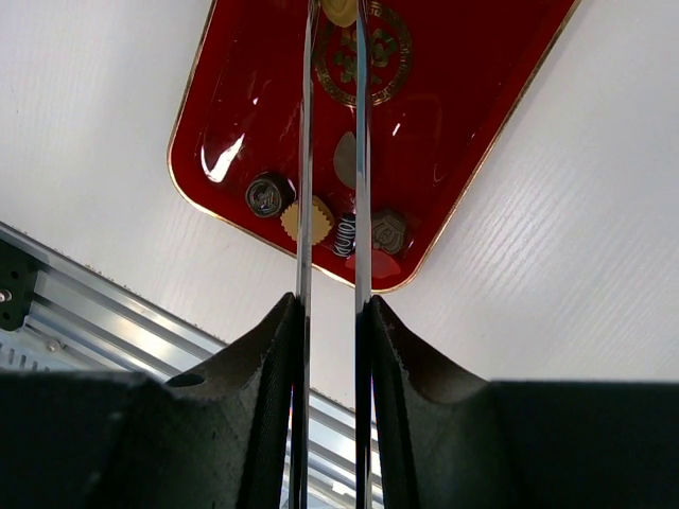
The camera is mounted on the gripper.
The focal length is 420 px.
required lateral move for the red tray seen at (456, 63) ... Right
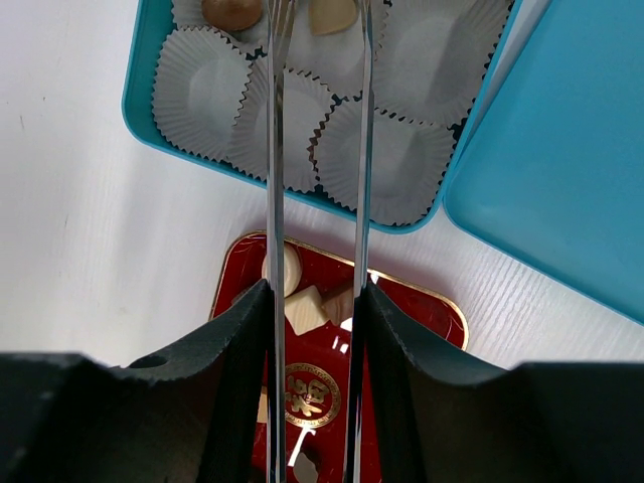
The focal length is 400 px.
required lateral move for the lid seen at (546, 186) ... Right
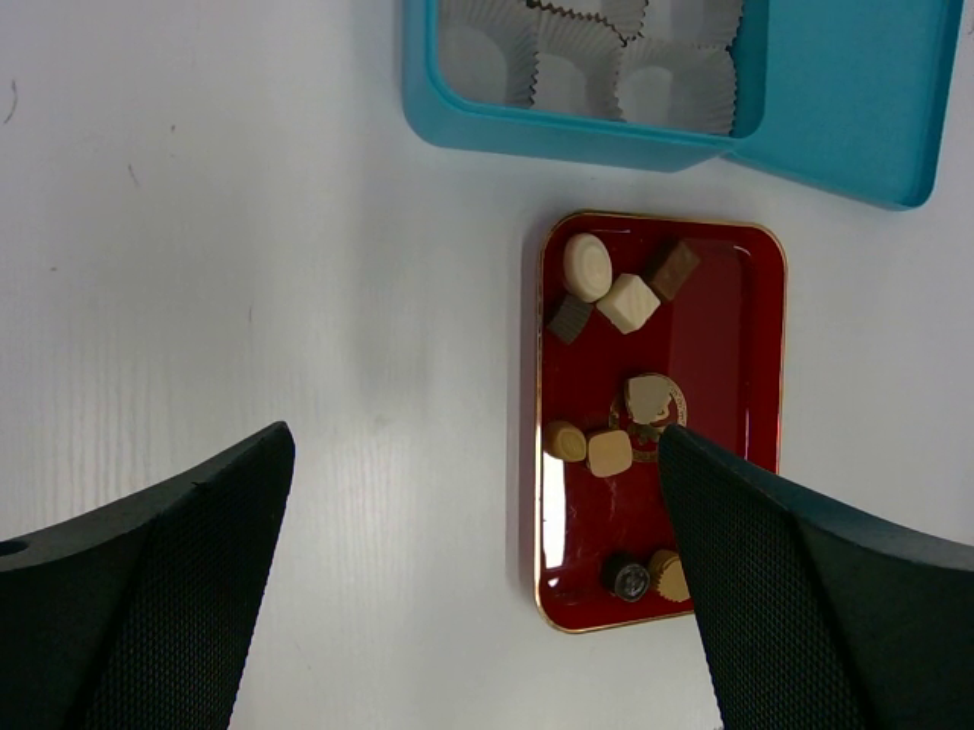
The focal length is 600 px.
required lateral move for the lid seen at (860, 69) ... Right
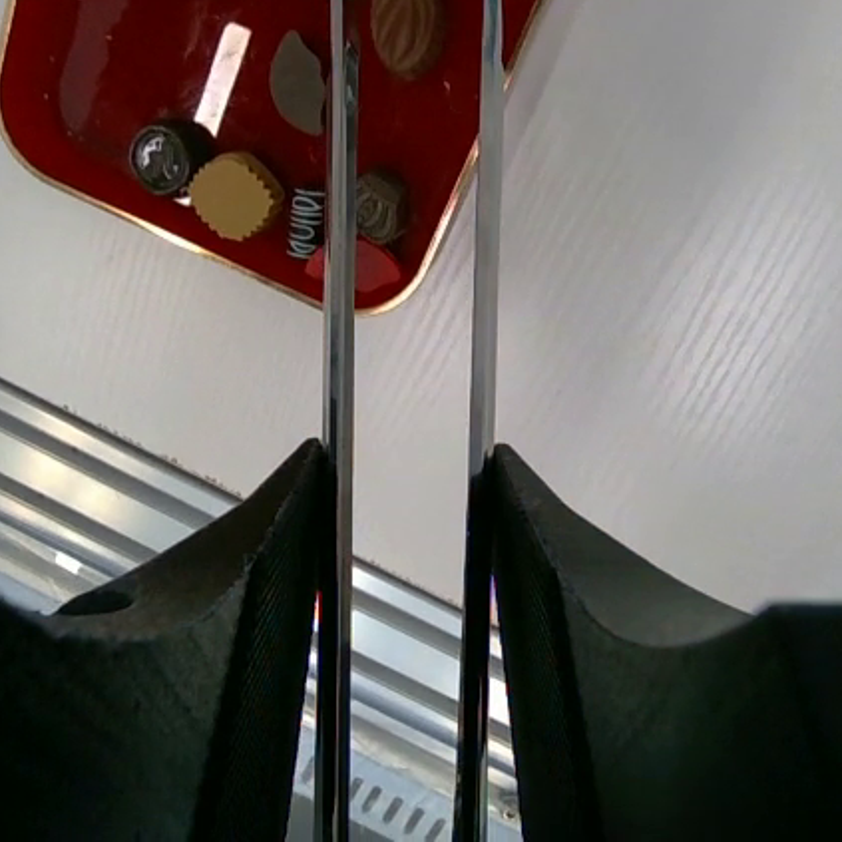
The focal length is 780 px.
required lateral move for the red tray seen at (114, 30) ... Left
